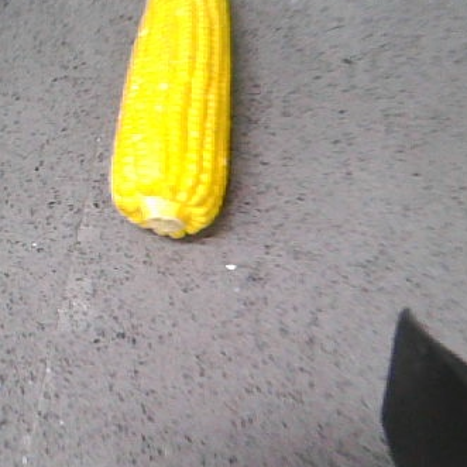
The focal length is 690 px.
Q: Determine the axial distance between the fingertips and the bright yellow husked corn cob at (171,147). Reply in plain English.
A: The remaining forward travel before the fingers are even with the bright yellow husked corn cob at (171,147) is 7.3 inches.
